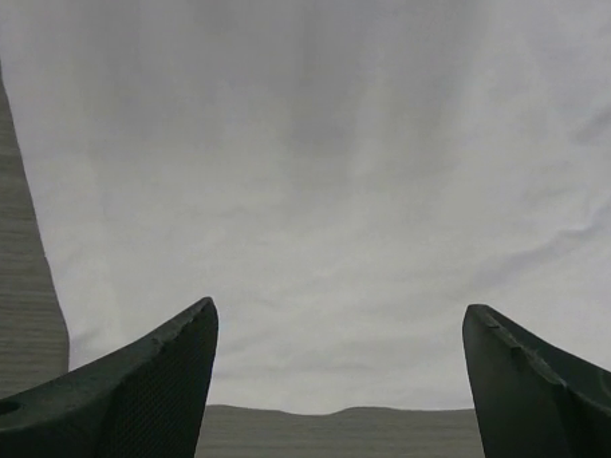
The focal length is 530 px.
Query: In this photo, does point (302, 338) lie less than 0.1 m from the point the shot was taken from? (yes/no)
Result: No
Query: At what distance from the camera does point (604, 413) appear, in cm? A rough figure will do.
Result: Around 7 cm
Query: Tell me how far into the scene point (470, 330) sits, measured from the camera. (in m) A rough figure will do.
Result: Around 0.14 m
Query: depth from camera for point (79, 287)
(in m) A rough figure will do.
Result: Around 0.23 m
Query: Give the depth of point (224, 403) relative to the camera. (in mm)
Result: Around 265 mm
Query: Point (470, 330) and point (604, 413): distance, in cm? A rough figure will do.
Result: Around 7 cm
